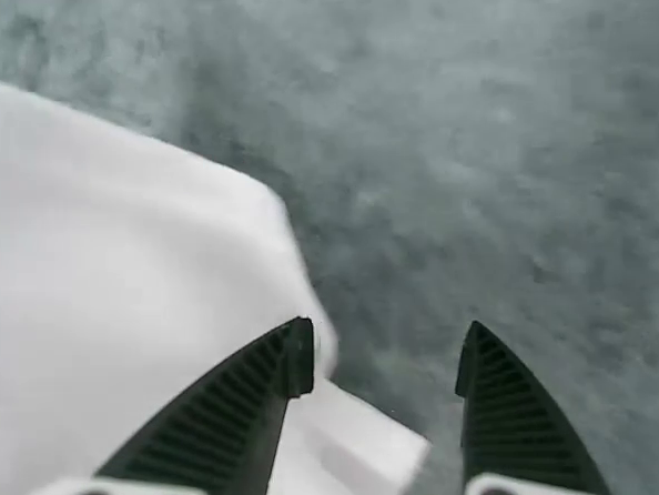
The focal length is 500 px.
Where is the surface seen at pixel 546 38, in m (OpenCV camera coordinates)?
(0.060, -0.058, 0.139)

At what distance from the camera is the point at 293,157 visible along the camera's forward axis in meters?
0.144

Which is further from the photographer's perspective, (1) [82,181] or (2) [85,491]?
(1) [82,181]

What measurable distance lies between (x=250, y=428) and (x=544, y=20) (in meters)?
0.128

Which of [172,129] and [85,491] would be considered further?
[172,129]

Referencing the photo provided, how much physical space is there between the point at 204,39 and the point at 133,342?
88mm

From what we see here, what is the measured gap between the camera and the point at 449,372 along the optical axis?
15.6 centimetres

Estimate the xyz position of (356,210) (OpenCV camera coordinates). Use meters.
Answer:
(0.008, -0.011, 0.147)

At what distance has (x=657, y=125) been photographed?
0.143 meters

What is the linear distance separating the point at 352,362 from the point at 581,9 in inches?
4.70

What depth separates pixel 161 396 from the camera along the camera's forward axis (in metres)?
0.148

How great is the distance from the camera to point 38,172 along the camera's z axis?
0.472 feet

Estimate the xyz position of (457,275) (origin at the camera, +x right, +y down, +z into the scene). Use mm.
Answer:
(38, 8, 150)

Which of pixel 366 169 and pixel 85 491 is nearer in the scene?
pixel 85 491

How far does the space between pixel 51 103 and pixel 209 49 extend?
45 millimetres

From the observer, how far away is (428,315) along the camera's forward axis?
152 millimetres

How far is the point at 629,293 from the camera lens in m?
0.152

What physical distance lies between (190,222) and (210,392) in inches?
2.39

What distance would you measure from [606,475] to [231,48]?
6.88 inches

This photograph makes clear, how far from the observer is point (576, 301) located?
152 mm

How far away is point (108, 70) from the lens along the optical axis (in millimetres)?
139
